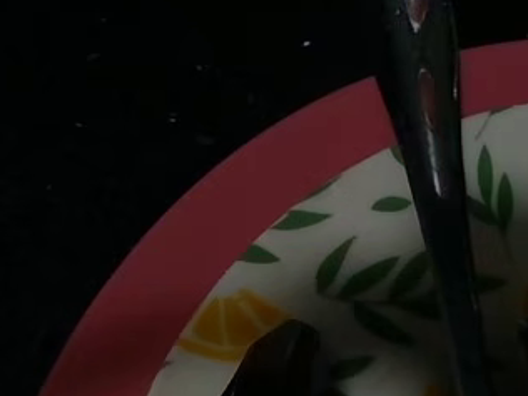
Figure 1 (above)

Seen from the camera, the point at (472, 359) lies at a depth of 101 mm.
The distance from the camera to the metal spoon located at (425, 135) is 126 mm.
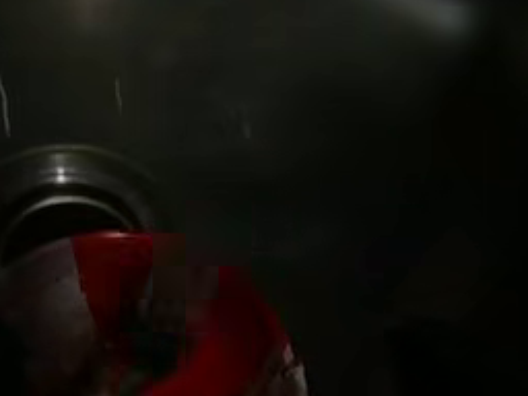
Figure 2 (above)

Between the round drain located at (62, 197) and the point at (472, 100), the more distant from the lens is the point at (472, 100).
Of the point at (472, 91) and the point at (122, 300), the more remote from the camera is the point at (472, 91).
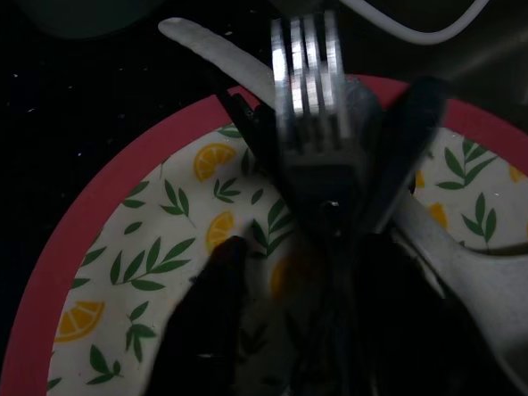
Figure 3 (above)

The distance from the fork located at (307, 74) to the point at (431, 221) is 70 mm.
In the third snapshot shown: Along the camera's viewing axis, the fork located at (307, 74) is 120 mm out.
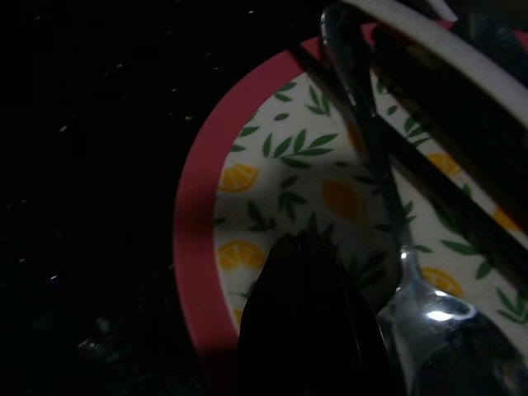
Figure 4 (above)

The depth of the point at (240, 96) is 154 mm.
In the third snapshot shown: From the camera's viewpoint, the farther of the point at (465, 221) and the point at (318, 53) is the point at (465, 221).
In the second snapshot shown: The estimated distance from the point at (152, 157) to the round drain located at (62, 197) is 49 mm.
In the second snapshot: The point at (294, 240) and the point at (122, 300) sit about 111 mm from each other.
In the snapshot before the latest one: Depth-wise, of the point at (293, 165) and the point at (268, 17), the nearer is the point at (293, 165).
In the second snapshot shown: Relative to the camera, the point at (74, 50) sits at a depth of 418 mm.
